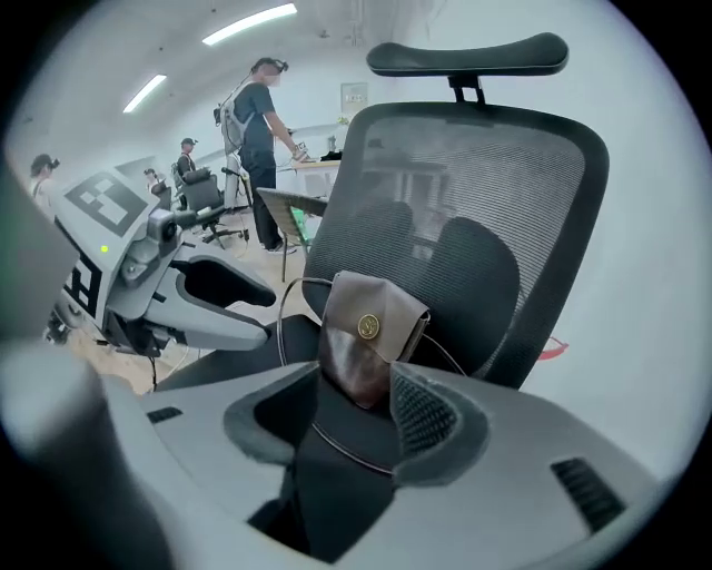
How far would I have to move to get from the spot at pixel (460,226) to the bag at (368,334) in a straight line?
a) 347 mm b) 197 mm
b)
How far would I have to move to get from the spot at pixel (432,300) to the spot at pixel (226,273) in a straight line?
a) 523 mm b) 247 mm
b)
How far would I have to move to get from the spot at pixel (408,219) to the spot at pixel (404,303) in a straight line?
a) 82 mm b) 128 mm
b)
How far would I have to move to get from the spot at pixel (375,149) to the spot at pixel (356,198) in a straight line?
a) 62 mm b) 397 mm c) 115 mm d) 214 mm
c)
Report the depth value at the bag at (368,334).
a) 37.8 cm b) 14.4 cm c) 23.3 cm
c)
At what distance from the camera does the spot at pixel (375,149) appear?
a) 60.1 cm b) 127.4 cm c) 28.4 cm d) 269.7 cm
c)
